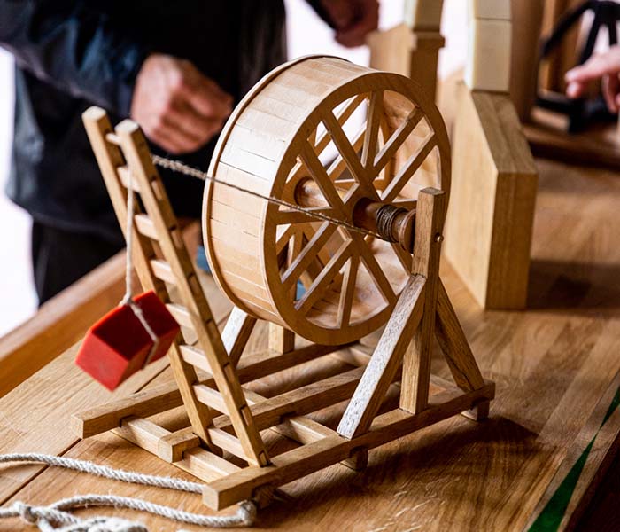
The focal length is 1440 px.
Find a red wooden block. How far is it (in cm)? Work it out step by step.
Location: (127, 340)
Endpoints: (85, 371), (167, 310)
Span in the image = sqrt((167 - 85)^2 + (371 - 310)^2) = 102 px
Physical span ≈ 9.0 cm
Depth = focal length * physical span / span in the image = 1440 * 9.0 / 102 = 127.1 cm
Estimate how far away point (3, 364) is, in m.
1.71
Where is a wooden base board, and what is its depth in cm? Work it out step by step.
Location: (272, 419)
Endpoints: (77, 434), (492, 398)
Span in the image = sqrt((492 - 77)^2 + (434 - 398)^2) = 417 px
Physical span ≈ 41.8 cm
Depth = focal length * physical span / span in the image = 1440 * 41.8 / 417 = 144.3 cm
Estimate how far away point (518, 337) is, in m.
1.75
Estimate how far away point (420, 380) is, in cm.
145.0
